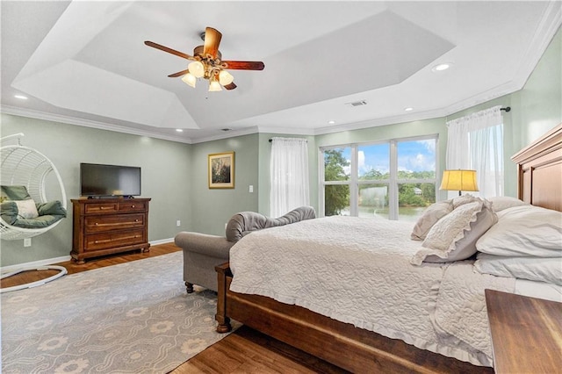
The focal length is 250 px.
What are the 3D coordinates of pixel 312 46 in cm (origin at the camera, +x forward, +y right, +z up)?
(262, 32, 146)

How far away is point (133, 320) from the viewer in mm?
2213

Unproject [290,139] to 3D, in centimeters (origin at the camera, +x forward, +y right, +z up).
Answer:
(495, 18, 94)

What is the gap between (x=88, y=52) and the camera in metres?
2.78

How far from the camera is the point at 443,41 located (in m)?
2.16

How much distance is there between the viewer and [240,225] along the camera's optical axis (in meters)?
2.33

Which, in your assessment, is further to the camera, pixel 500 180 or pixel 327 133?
pixel 327 133

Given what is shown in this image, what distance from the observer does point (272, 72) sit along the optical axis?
314cm

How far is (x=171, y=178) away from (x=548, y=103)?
230 inches

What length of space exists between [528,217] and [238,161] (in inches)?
177

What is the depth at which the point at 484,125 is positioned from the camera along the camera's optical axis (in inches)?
125

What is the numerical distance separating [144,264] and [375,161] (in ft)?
13.8

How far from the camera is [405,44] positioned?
2.33 meters

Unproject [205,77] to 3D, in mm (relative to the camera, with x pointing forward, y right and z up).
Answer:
(2273, -683, 984)

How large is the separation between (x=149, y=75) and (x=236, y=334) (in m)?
3.27

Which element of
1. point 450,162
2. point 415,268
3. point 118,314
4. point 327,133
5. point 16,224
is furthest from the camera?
point 327,133

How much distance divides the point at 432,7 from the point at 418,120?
2427 mm

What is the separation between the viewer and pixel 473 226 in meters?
1.31

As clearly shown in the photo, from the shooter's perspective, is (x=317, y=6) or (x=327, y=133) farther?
(x=327, y=133)

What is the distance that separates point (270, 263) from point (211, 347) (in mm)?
763

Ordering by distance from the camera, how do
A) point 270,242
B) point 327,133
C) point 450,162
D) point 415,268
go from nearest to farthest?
point 415,268
point 270,242
point 450,162
point 327,133

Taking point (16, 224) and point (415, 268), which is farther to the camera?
point (16, 224)

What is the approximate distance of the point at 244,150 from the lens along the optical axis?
507 cm
